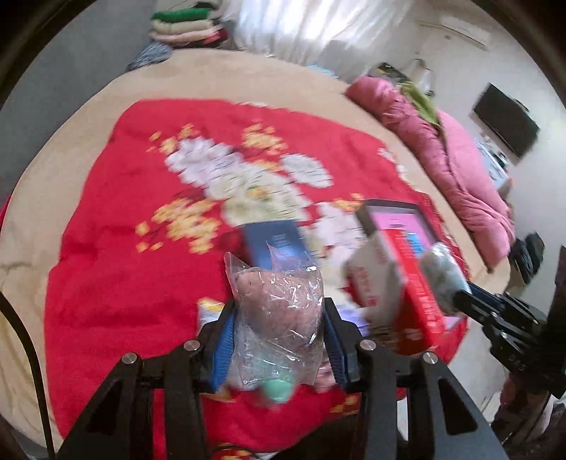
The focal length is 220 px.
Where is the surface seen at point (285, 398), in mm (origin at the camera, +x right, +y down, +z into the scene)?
(5, 152, 181)

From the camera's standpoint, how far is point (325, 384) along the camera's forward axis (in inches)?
8.24

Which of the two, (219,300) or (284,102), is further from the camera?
(284,102)

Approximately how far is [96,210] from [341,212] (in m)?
0.419

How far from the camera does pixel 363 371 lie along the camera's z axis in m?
0.067

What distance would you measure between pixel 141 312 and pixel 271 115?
0.551 m

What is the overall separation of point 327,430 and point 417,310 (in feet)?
0.662

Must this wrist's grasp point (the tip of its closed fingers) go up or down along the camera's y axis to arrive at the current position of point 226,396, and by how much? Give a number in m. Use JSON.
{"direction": "down", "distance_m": 0.116}

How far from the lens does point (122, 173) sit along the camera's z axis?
280 mm

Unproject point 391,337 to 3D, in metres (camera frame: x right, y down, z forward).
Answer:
(0.151, 0.123, 0.251)

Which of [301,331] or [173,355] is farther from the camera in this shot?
[301,331]

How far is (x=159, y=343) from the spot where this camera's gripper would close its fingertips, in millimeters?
163

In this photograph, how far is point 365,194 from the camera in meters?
0.469

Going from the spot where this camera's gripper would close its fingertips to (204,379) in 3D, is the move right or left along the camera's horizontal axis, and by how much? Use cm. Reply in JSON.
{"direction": "left", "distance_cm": 2.7}

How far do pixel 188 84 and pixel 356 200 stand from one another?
2.254 feet

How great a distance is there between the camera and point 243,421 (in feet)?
0.584

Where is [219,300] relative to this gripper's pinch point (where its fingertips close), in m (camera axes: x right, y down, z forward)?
(-0.073, 0.029, 0.116)

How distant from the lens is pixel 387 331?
10.14 inches

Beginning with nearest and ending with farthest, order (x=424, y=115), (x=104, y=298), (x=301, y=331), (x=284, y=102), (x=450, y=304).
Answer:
(x=301, y=331)
(x=450, y=304)
(x=104, y=298)
(x=284, y=102)
(x=424, y=115)

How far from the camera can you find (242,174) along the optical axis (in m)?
0.375

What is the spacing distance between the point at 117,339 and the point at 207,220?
0.202 meters

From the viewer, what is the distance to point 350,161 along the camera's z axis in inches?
20.76

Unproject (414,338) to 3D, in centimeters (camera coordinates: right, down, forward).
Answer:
(16.9, 11.5, 22.0)

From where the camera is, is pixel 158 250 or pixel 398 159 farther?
pixel 398 159

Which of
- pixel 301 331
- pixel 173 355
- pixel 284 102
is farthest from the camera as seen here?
pixel 284 102

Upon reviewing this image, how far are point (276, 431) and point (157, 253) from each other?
0.859 ft

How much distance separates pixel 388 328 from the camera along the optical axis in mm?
257
